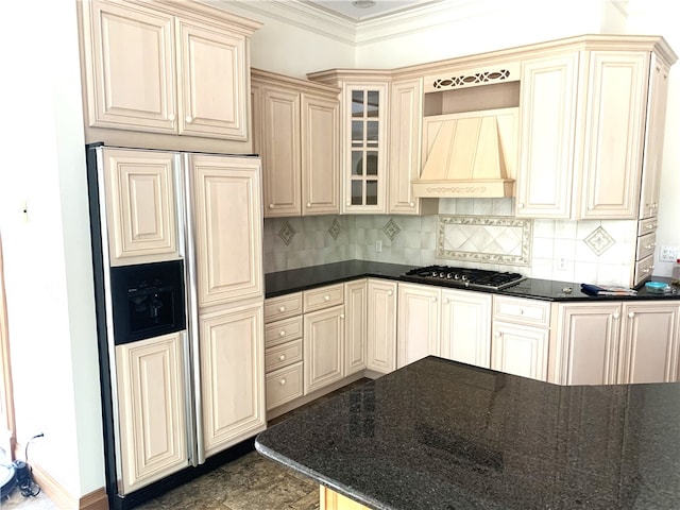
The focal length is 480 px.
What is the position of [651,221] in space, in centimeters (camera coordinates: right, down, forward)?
(218, -23, 337)

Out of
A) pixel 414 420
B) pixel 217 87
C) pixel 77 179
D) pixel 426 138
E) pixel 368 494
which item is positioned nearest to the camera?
pixel 368 494

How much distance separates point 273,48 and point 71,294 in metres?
2.43

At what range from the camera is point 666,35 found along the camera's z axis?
3326mm

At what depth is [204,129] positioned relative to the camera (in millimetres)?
2555

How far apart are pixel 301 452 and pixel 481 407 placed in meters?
0.56

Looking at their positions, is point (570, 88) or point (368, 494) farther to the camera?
point (570, 88)

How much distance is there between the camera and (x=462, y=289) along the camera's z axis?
3373 mm

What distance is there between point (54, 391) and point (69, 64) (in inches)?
60.4

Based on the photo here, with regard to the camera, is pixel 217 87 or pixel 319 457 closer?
pixel 319 457

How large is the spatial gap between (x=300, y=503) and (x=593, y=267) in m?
2.47

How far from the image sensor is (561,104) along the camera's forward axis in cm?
309

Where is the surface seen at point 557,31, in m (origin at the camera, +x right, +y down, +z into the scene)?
(1.51, -1.56, 3.35)

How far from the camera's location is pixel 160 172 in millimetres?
2281

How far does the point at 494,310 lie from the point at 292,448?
2.35 metres

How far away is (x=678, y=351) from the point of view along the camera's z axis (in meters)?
3.04

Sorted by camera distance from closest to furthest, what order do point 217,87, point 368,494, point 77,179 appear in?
1. point 368,494
2. point 77,179
3. point 217,87

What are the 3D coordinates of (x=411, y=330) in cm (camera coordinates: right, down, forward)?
(55, 58, 367)

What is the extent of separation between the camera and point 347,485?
1051 millimetres

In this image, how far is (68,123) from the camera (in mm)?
2105

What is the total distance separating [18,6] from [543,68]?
2.94 meters

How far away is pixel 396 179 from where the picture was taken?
3877mm

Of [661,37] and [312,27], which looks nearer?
[661,37]
